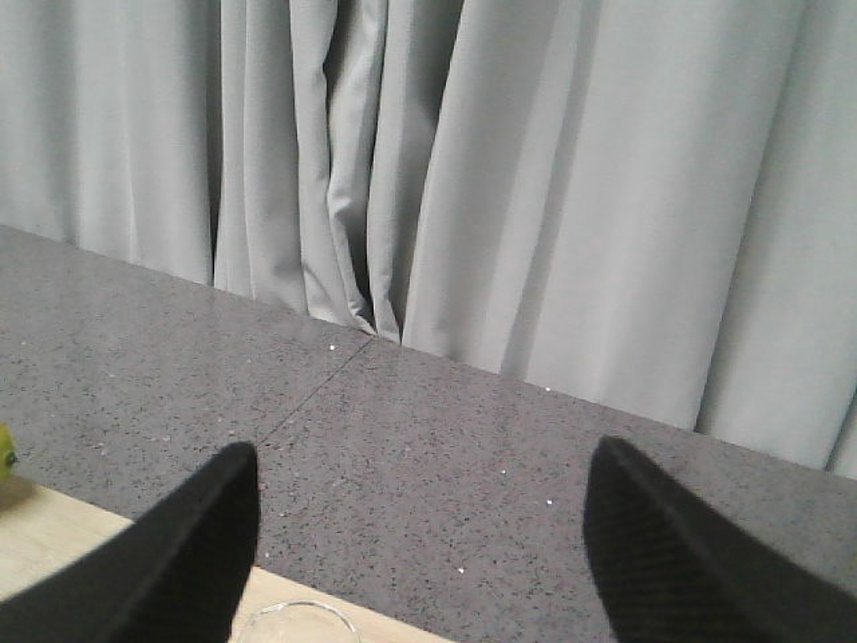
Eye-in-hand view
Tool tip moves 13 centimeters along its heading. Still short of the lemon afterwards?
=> yes
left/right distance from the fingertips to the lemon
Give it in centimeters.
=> Estimate: 23.3 centimeters left.
